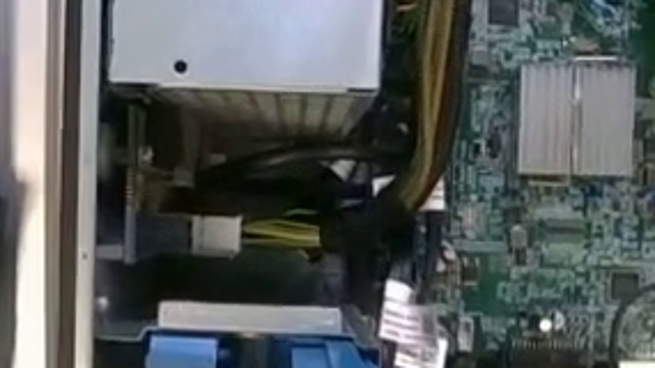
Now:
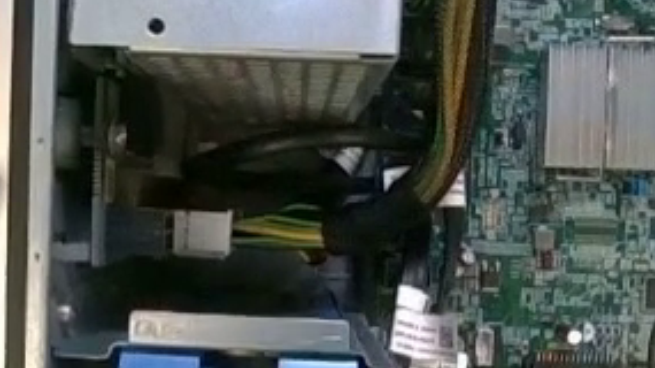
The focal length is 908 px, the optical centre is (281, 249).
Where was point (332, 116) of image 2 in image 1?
[327, 132]
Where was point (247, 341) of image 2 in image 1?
[256, 326]
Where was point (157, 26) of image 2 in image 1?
[181, 67]
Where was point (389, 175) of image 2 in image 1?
[377, 183]
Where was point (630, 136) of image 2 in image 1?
[594, 146]
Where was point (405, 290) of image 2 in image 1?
[392, 284]
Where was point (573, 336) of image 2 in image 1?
[545, 325]
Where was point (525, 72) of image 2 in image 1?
[500, 88]
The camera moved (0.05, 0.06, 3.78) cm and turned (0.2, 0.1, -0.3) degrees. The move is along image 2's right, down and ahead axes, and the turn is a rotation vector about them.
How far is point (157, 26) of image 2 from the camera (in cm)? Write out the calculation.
In image 1: (181, 67)
Lens distortion: small
Corrected for the turn = (181, 67) rotated by (-0.2, -0.1, 0.3) degrees = (180, 70)
Disparity in y = 70 - 26 = 44 px
Pixels from centre = 70 - 249 = -179 px
Depth = (focal length * move down - pixels from centre * move ahead) / disparity = (908 * 0.06 - (-179) * 3.78) / 44 = (54.48 - (-676.62)) / 44 = 731.1 / 44 = 16.6 cm
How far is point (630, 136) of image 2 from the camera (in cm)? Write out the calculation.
In image 1: (594, 146)
Lens distortion: small
Corrected for the turn = (594, 146) rotated by (-0.2, -0.1, 0.3) degrees = (593, 151)
Disparity in x = 593 - 630 = -37 px
Pixels from centre = 593 - 281 = 312 px
Depth = (focal length * move right - pixels from centre * move ahead) / disparity = (908 * 0.05 - 312 * 3.78) / (-37) = (45.4 - 1179.36) / (-37) = -1133.96 / (-37) = 30.6 cm
